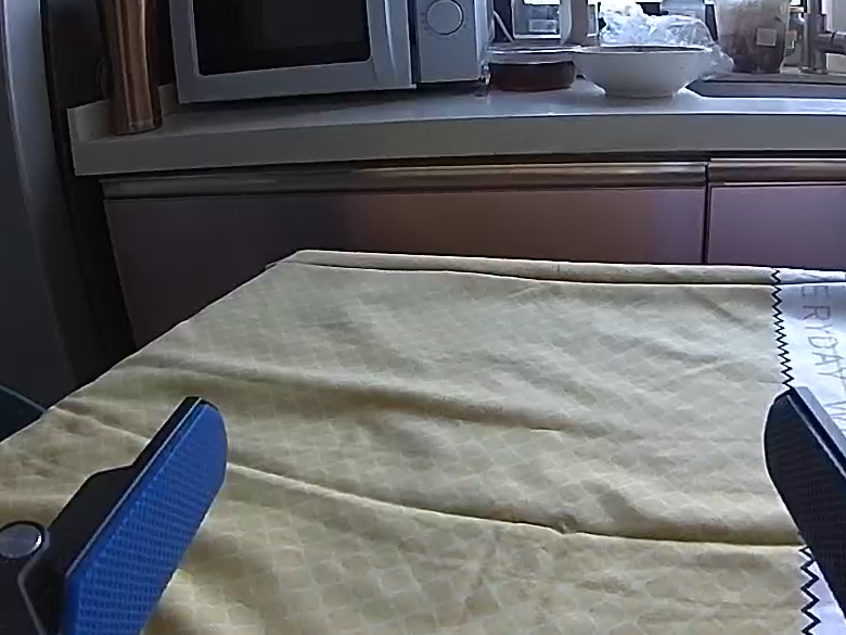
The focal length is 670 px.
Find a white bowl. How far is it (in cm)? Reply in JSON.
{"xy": [644, 67], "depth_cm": 76.3}
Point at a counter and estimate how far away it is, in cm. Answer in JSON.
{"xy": [649, 124], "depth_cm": 65.7}
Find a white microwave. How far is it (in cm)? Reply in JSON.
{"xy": [324, 2], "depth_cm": 81.8}
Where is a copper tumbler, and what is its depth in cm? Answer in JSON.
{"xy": [127, 52], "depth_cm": 71.5}
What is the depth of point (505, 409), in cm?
31.3
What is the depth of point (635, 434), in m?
0.29
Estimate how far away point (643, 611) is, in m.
0.19
